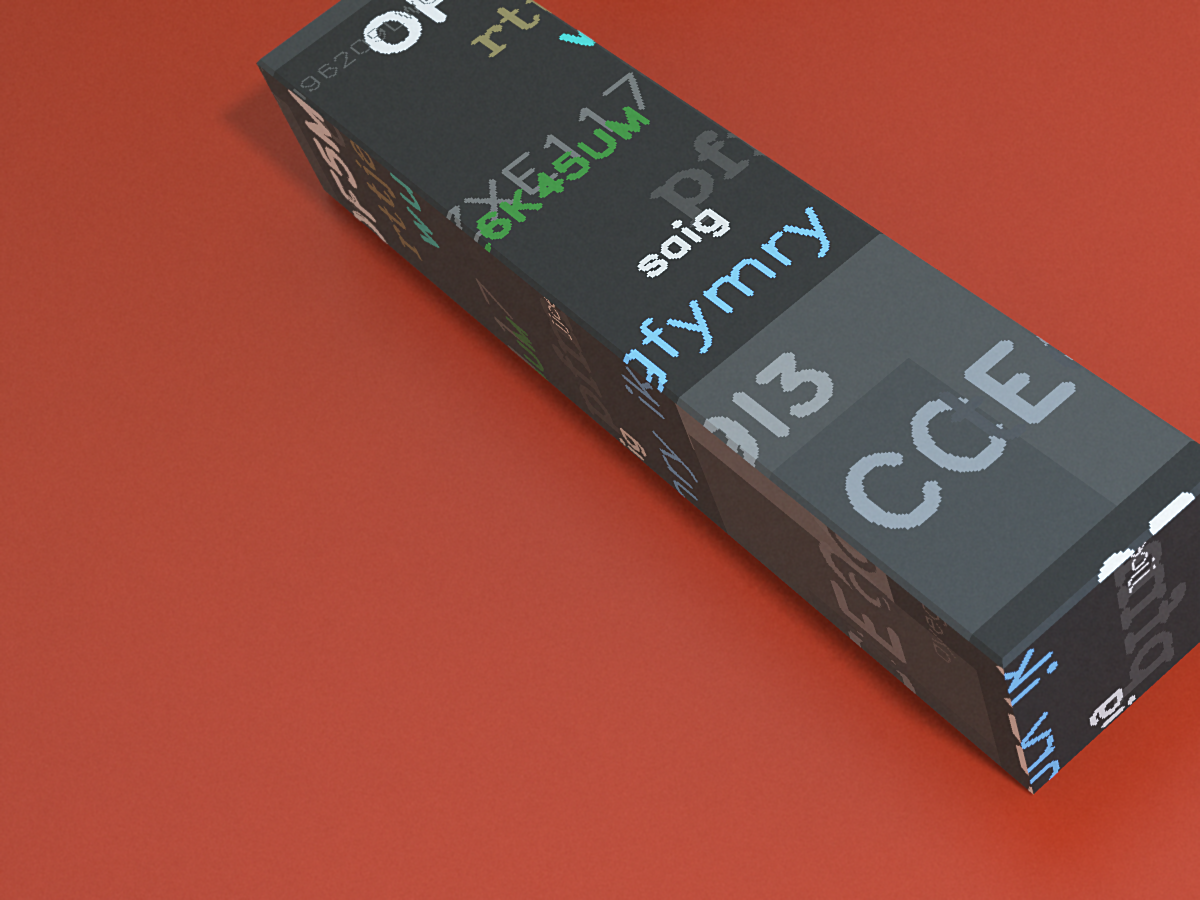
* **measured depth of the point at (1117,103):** 0.368 metres
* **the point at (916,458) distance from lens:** 0.289 metres
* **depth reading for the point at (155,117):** 0.440 metres
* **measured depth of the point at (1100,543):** 0.273 metres
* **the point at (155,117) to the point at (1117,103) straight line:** 0.197 metres
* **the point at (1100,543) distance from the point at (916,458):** 0.029 metres
